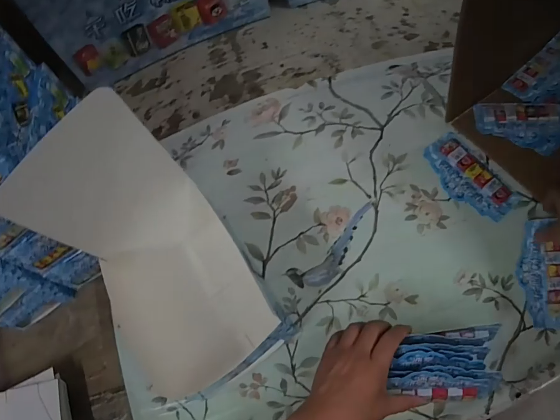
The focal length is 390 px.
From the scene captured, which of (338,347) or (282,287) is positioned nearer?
(338,347)

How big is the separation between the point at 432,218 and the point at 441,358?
200 mm

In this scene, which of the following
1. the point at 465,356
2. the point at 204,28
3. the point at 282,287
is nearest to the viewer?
the point at 465,356

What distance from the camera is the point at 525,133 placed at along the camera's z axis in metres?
0.48

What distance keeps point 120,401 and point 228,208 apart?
32.9cm

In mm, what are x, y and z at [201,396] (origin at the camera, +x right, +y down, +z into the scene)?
(-112, 233, 454)

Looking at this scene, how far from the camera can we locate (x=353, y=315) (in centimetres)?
45.7

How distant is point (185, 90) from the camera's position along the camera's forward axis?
715 millimetres

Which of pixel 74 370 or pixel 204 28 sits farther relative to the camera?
pixel 204 28

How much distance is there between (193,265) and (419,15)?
2.030ft

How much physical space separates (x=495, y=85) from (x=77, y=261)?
69.1cm

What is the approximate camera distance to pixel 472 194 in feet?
1.59

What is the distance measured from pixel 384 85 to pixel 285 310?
393mm

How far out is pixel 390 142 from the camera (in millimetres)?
549

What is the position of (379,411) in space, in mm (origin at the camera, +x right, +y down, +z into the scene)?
(92, 196, 330)

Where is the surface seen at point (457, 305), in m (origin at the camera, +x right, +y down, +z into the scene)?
(0.216, 0.115, 0.426)

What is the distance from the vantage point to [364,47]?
2.136 feet

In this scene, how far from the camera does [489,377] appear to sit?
0.33 meters

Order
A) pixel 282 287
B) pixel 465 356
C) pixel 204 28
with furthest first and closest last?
pixel 204 28, pixel 282 287, pixel 465 356

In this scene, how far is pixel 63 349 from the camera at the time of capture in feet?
1.74

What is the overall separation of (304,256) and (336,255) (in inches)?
1.67

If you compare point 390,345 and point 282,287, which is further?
point 282,287

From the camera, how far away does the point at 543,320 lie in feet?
1.27
